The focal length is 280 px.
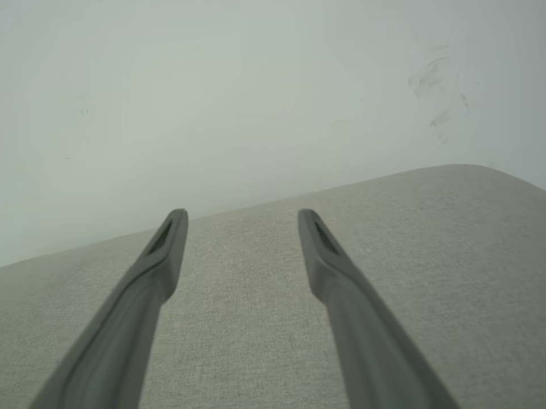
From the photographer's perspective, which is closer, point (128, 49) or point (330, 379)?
point (330, 379)

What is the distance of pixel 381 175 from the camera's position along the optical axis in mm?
692

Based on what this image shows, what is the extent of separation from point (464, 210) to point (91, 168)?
74.7 cm

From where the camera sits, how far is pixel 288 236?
38.4cm

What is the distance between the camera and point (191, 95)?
58.2cm

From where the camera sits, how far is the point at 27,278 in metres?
0.45

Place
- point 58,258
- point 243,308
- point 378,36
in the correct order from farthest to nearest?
1. point 378,36
2. point 58,258
3. point 243,308

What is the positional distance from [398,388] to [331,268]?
0.107 ft

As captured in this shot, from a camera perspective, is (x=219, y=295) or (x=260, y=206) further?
(x=260, y=206)

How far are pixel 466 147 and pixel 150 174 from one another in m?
0.75

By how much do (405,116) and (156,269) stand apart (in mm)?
675

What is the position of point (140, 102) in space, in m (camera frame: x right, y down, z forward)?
(-0.294, -0.227, 0.580)

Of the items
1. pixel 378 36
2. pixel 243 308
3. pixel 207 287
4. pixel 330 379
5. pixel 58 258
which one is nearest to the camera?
pixel 330 379

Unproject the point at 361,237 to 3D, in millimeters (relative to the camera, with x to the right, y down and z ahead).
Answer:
(107, 41, 354)

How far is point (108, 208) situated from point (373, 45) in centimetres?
72.7

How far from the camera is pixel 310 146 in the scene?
650 millimetres

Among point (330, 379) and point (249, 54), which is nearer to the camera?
point (330, 379)

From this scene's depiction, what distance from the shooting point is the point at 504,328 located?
229mm

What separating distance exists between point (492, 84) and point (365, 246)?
54.0 cm

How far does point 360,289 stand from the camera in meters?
0.08

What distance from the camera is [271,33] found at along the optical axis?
0.54 m

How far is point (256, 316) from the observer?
10.81 inches

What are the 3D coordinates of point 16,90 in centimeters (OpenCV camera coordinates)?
(-58.7, -26.4, 55.0)
